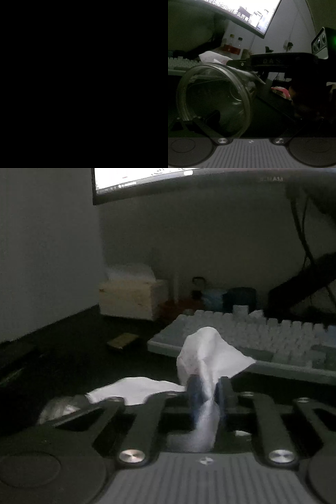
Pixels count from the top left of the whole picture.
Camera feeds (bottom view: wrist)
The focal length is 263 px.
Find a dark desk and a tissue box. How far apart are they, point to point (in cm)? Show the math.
Dark desk: at (72, 352), depth ≈ 40.3 cm
Tissue box: at (133, 294), depth ≈ 53.5 cm
Offset in the image plane ≈ 13.3 cm
Depth offset = 53.5 − 40.3 = 13.2 cm
Straight-line distance = √(offset in the image plane² + depth offset²) = √(13.3² + 13.2²) = 18.7 cm
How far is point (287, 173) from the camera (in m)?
0.29
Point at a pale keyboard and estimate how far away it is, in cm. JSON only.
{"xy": [277, 342], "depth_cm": 38.2}
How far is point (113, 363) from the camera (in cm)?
37.2
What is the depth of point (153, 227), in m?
0.68
